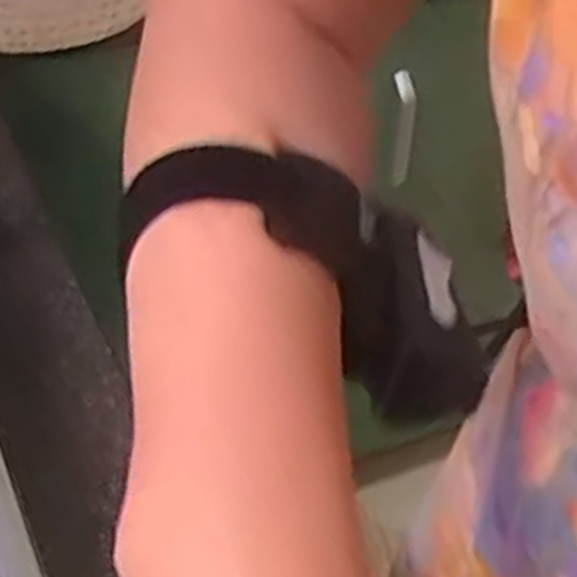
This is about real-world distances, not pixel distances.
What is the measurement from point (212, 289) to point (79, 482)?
0.709 feet

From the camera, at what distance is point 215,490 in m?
0.239

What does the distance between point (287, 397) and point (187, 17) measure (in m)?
0.133

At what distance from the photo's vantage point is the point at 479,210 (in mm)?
1218

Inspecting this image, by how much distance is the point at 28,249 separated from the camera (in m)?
0.579

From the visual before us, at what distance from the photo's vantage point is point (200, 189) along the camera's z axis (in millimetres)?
286

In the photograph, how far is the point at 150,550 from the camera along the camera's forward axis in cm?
24.7

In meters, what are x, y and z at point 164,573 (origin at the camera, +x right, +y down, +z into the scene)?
(-0.029, 0.065, 0.241)

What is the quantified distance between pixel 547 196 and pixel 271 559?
99 mm

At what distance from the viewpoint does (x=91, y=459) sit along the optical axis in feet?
1.521

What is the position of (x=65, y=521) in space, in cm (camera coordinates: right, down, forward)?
(-9.4, 9.8, 43.8)

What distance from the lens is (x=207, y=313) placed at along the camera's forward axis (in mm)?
266

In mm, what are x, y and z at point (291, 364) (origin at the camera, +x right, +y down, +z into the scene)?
(0, 18, 253)

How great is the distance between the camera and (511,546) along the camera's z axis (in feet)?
1.269

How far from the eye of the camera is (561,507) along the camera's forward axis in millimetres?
352
